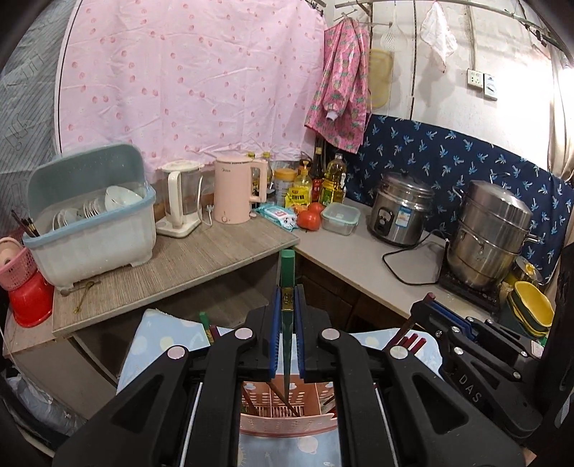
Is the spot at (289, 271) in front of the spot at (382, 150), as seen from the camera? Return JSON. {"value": true}
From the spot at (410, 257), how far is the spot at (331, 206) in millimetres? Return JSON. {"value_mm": 403}
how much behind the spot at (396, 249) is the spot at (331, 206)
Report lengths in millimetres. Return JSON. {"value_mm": 133}
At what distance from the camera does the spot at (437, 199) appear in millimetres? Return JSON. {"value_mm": 878}
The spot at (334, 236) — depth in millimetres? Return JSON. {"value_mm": 858}
